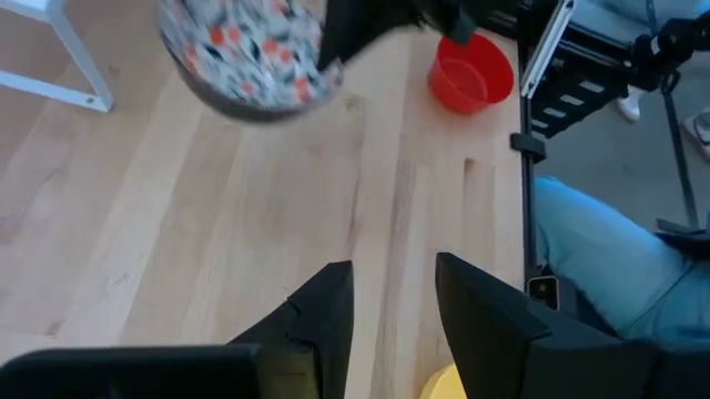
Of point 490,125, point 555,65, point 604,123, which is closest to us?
point 490,125

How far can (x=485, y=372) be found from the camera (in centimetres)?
7.4

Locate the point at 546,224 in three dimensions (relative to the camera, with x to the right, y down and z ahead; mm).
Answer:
(436, 49, 827)

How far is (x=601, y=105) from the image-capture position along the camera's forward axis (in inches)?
27.20

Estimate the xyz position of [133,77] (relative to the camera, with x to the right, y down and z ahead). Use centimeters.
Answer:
(-24.6, -13.9, 39.0)

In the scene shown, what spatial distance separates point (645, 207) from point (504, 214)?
5.856 ft

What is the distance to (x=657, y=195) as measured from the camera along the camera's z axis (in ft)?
5.97

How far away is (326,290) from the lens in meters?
0.08

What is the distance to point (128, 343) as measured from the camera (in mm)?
311

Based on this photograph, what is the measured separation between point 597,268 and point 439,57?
0.61 metres

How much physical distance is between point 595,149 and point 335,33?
197.2 centimetres

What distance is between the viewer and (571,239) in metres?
0.81

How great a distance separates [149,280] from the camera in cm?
33.1

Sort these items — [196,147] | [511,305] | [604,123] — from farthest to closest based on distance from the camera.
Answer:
[604,123]
[196,147]
[511,305]

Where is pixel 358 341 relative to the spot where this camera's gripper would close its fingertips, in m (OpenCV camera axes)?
(-0.009, 0.122, 0.256)

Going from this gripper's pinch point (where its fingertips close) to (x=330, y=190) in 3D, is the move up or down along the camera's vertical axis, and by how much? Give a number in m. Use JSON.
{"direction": "up", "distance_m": 0.034}

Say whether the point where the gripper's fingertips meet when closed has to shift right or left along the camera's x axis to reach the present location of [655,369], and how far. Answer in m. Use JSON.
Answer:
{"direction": "right", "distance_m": 0.020}

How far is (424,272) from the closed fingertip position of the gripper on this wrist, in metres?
0.32

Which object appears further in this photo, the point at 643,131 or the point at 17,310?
the point at 643,131

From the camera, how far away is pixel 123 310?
31.7 centimetres

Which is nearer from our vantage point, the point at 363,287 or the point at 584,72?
the point at 363,287

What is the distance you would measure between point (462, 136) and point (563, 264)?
0.53 m

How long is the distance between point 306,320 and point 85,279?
0.35 m

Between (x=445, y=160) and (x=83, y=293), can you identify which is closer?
(x=83, y=293)

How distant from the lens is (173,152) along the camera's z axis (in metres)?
0.38

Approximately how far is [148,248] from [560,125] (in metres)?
0.79

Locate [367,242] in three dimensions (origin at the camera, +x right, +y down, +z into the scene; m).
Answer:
(0.011, 0.044, 0.404)
